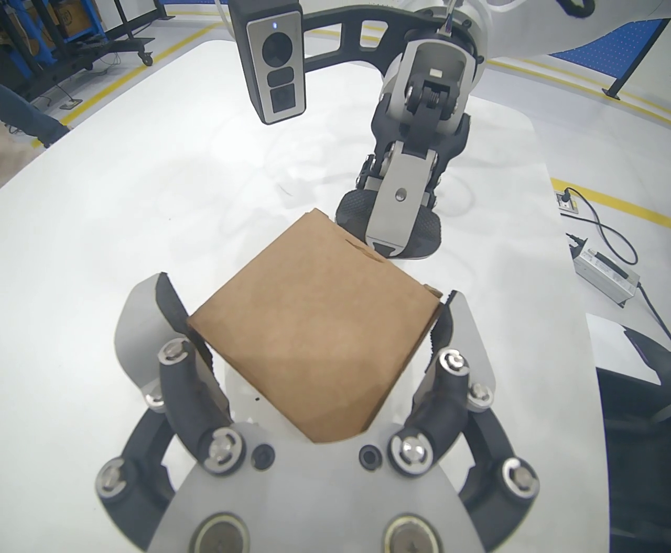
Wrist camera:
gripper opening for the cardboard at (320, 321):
81 mm
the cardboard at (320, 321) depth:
104 mm
